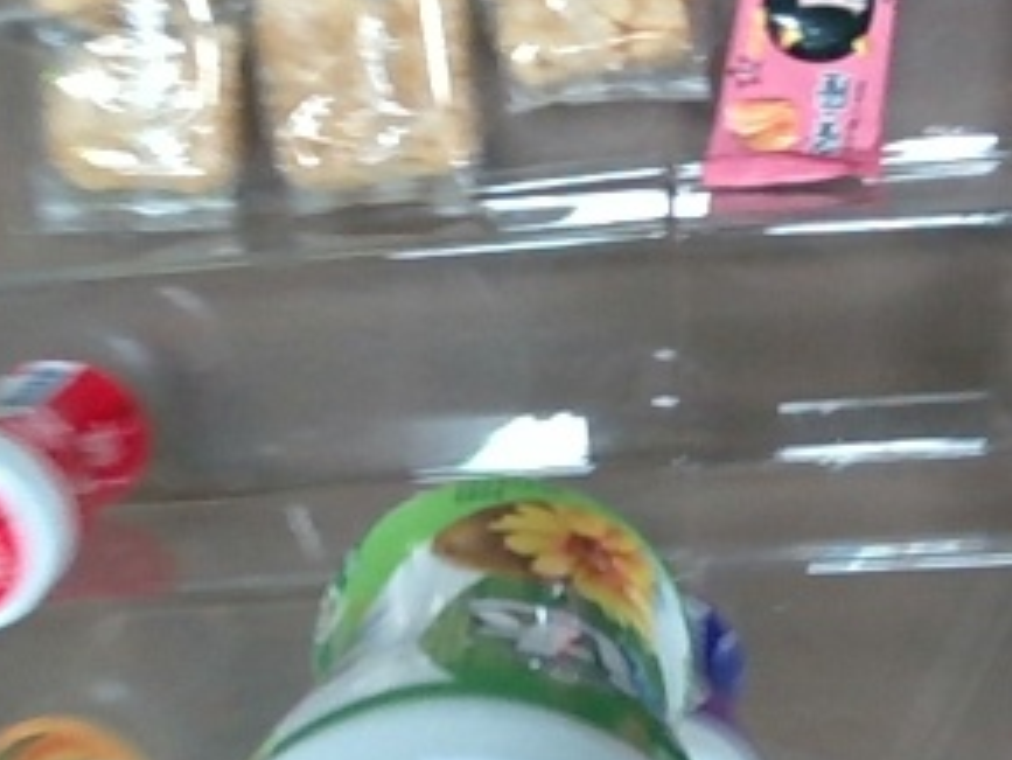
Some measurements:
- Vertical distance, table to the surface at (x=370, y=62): 46 mm.
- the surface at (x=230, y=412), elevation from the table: 0 mm.
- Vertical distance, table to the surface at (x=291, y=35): 39 mm.
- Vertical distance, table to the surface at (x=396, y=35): 46 mm.
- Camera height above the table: 481 mm.
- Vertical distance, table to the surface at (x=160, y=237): 40 mm.
